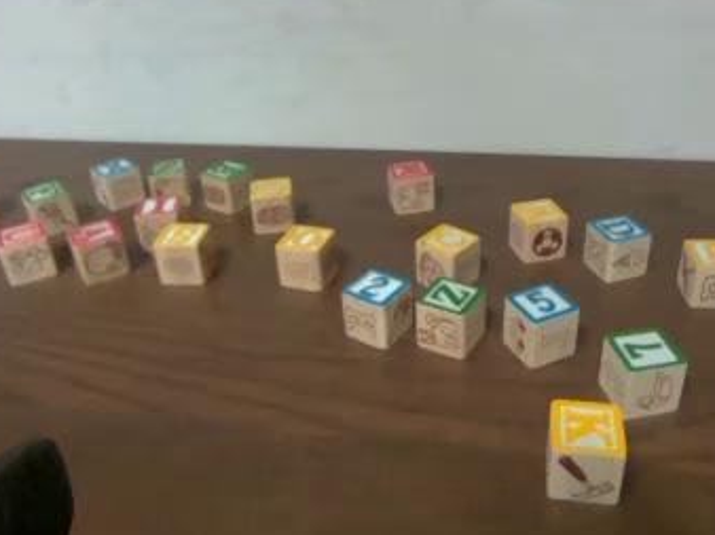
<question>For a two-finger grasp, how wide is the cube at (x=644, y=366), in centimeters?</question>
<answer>4.2 cm</answer>
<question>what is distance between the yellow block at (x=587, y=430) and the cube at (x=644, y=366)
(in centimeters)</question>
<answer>5.3 cm</answer>
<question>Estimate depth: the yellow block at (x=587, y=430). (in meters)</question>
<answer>0.291 m</answer>
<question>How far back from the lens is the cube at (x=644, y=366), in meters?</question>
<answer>0.324 m</answer>
